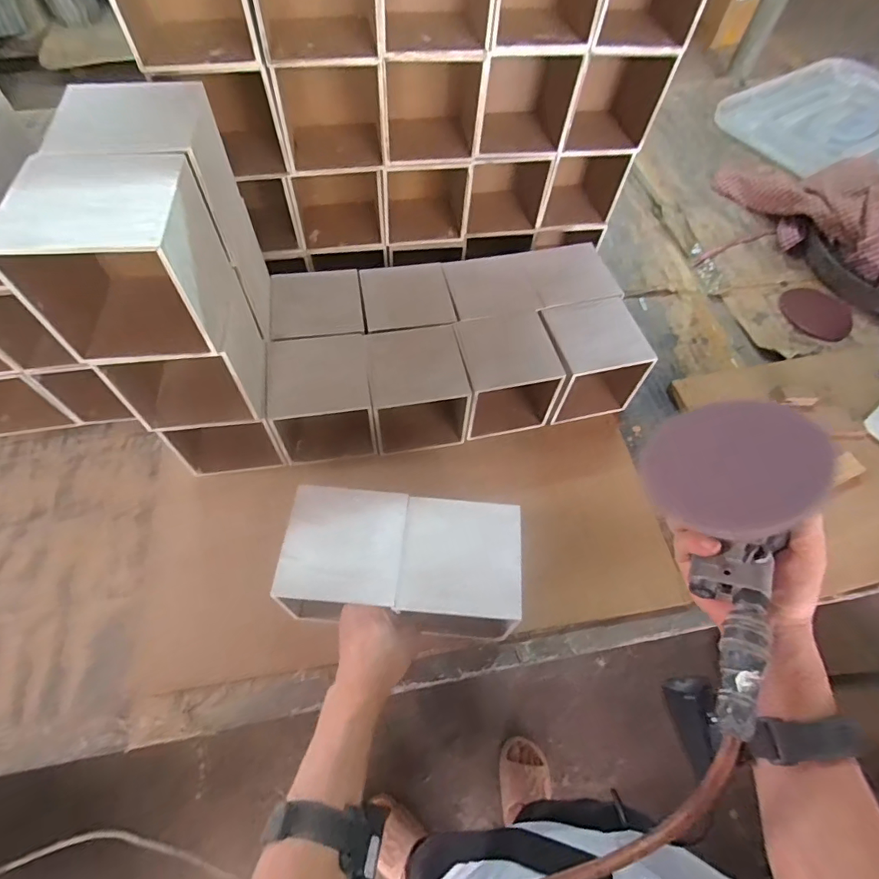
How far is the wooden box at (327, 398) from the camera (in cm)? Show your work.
Endpoints: (321, 337), (321, 460)
Physical span ≈ 15.4 cm
Span in the image = 460 − 337 = 123 px
Focal length ≈ 480 px
Depth = focal length × physical span ÷ span in the image = 480 × 15.4 ÷ 123 = 60.1 cm
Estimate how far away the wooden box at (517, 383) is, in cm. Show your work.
Endpoints: (506, 313), (519, 431)
Physical span ≈ 15.5 cm
Span in the image = √((519 − 506)² + (431 − 313)²) = 119 px
Depth = focal length × physical span ÷ span in the image = 480 × 15.5 ÷ 119 = 62.5 cm
